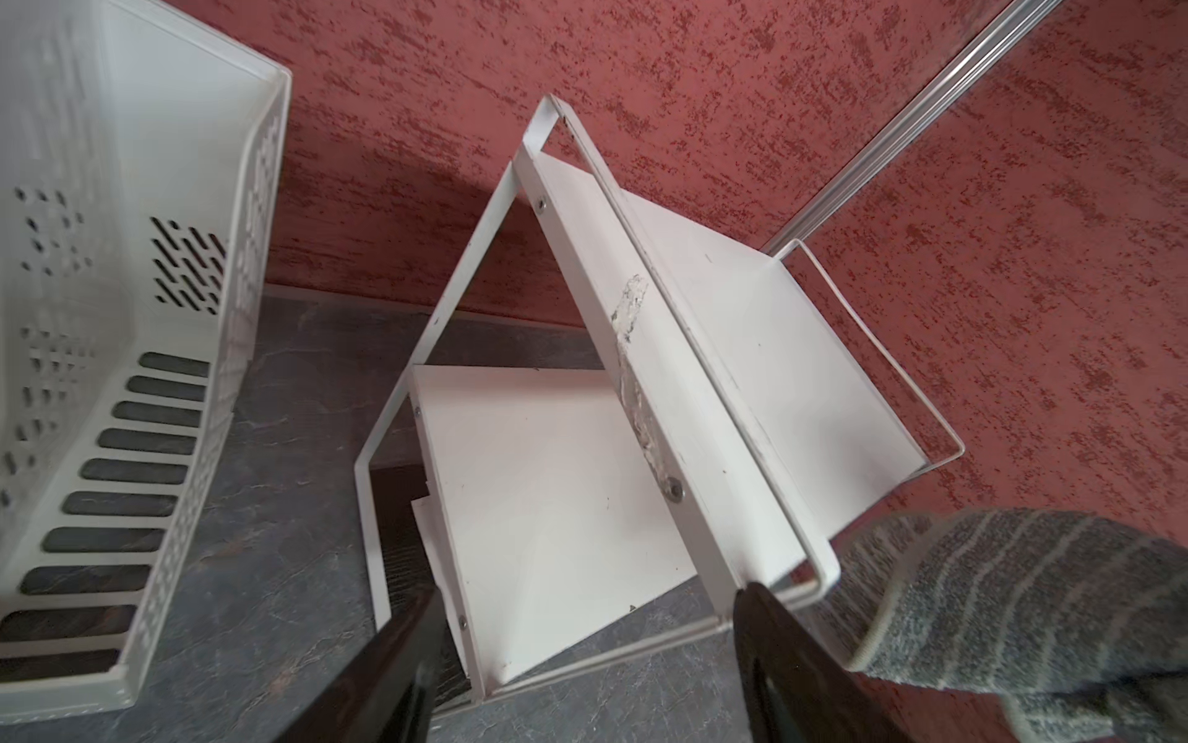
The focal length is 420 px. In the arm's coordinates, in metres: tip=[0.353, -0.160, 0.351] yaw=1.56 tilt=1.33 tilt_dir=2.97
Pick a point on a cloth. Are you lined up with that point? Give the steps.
Cloth: at (1015, 579)
Spot straight below the gripper: below the picture
Gap right in the picture ≈ 0.192 m
Gap up in the picture ≈ 0.035 m
Picture right, in the arm's axes = (cos(yaw), sin(yaw)) = (cos(1.56), sin(1.56)) = (0.011, 1.000)
Picture up, in the arm's axes = (-sin(yaw), cos(yaw)) = (-1.000, 0.011)
Move = gap right * picture right + gap up * picture up = 0.192 * (0.011, 1.000) + 0.035 * (-1.000, 0.011) = (-0.033, 0.192) m
New position = tip + move = (0.353, -0.160) + (-0.033, 0.192) = (0.320, 0.032) m
Distance to move = sqrt((-0.033)^2 + 0.192^2) = 0.195 m
Lined up (within 0.02 m)? 0.195 >= 0.02, so no
